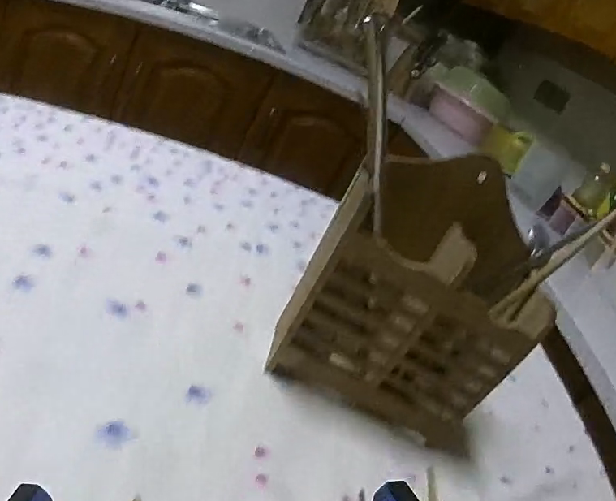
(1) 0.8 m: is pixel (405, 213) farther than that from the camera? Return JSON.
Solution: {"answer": false}
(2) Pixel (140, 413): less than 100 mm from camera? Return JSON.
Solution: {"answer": false}
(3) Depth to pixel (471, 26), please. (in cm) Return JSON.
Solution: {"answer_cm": 187.0}
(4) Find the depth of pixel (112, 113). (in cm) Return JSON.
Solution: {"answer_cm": 120.5}
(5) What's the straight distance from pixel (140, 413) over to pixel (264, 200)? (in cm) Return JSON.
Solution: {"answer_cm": 32.7}
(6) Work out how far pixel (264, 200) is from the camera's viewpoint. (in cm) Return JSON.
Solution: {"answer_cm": 53.7}
